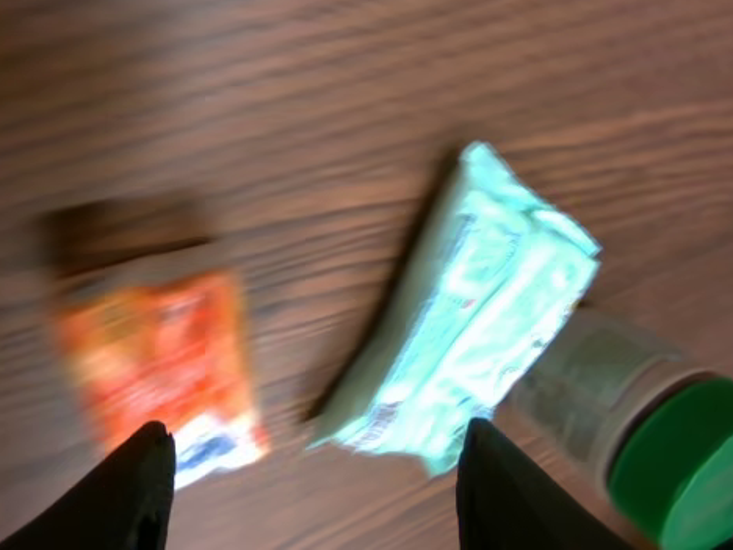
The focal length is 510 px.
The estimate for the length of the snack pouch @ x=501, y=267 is one hundred fourteen millimetres.
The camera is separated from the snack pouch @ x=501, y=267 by one hundred seventy-one millimetres.
